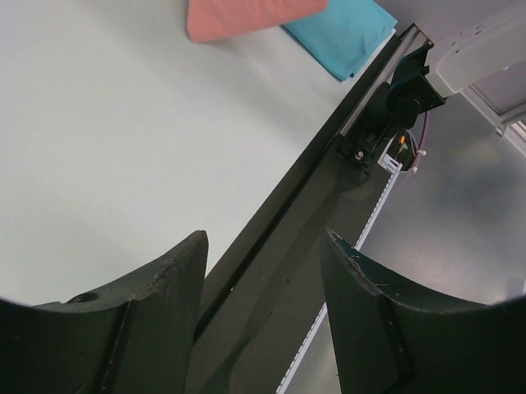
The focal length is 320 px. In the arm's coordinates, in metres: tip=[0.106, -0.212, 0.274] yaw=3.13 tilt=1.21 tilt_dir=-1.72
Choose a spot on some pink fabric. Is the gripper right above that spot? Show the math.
Pink fabric: at (214, 20)
Spot straight below the gripper: (186, 276)
Gap right in the picture ≈ 0.011 m
Gap up in the picture ≈ 0.370 m
Picture right, in the arm's axes = (cos(yaw), sin(yaw)) = (cos(3.13), sin(3.13)) = (-1.000, 0.012)
Picture up, in the arm's axes = (-sin(yaw), cos(yaw)) = (-0.012, -1.000)
Move = gap right × picture right + gap up × picture up = 0.011 × (-1.000, 0.012) + 0.370 × (-0.012, -1.000) = (-0.015, -0.370) m
New position = tip + move = (0.106, -0.212) + (-0.015, -0.370) = (0.091, -0.582) m
Distance to move = √((-0.015)² + (-0.370)²) = 0.370 m
Lined up (within 0.02 m)? 0.370 ≥ 0.02, so no
